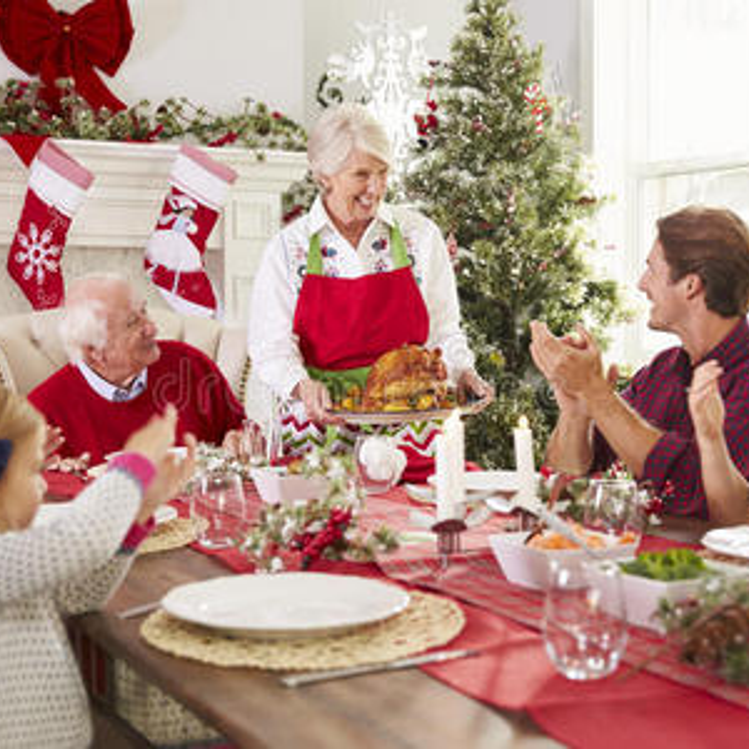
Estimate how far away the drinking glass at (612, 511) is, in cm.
158.8
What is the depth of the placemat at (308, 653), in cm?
123.2
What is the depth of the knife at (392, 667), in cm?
115.4
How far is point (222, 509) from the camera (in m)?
1.786
